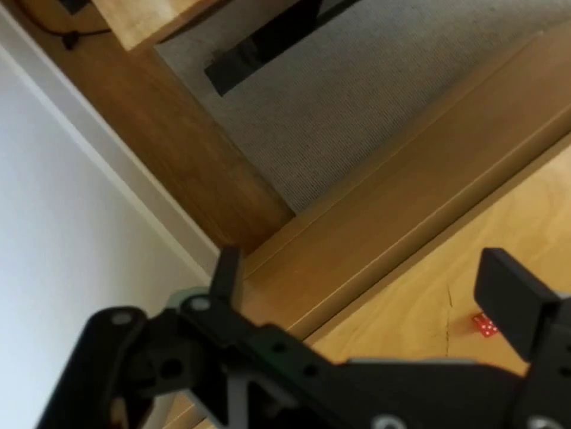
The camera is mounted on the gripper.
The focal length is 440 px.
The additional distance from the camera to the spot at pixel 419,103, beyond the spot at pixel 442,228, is 719 millimeters.
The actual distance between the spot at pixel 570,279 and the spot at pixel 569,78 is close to 225 millimeters.
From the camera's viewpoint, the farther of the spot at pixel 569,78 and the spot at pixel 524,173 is the spot at pixel 569,78.
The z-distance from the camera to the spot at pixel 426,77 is 1132 millimeters.
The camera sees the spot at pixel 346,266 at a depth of 500 millimeters.
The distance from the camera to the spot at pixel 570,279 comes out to 398 millimeters.
